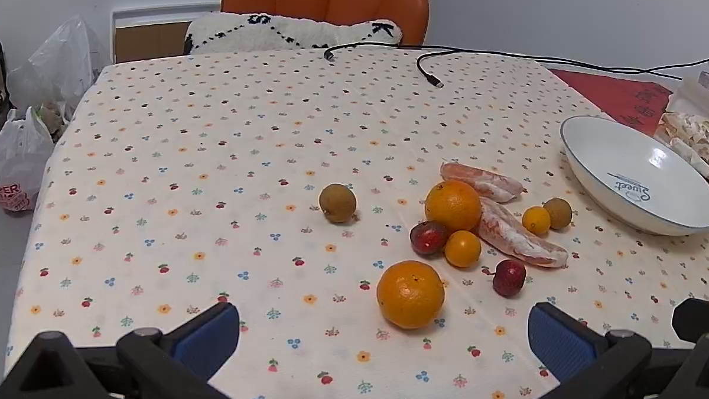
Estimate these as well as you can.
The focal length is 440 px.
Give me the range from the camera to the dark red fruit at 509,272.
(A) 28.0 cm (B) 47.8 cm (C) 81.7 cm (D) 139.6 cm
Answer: (A)
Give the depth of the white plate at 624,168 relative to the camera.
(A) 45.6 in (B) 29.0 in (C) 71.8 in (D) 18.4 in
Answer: (D)
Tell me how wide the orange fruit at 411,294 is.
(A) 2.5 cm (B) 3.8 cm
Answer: (B)
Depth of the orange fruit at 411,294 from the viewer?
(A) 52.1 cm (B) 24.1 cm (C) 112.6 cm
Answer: (B)
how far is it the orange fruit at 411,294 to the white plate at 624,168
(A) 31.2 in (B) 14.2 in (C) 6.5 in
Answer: (B)
